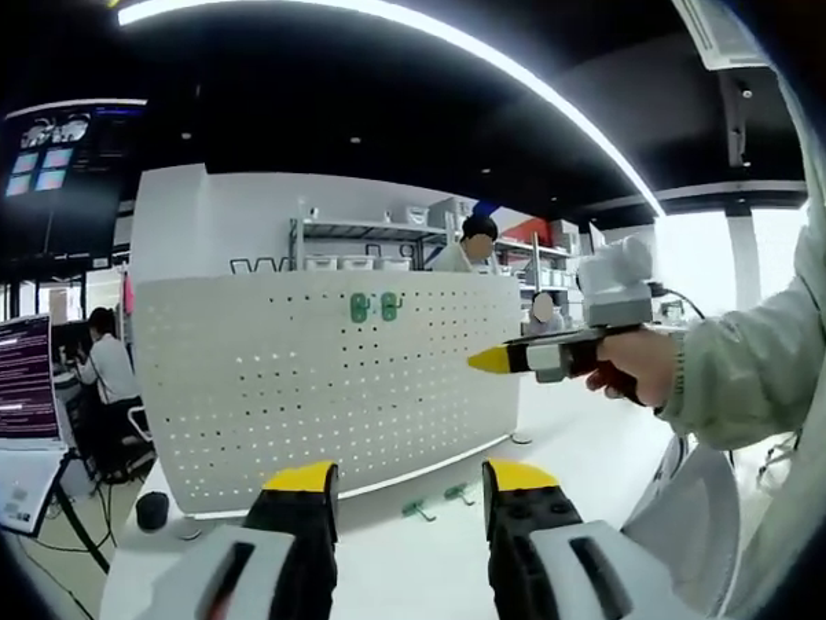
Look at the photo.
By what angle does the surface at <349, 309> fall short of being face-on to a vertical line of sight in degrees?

90°.

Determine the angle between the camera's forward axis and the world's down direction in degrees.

89°.

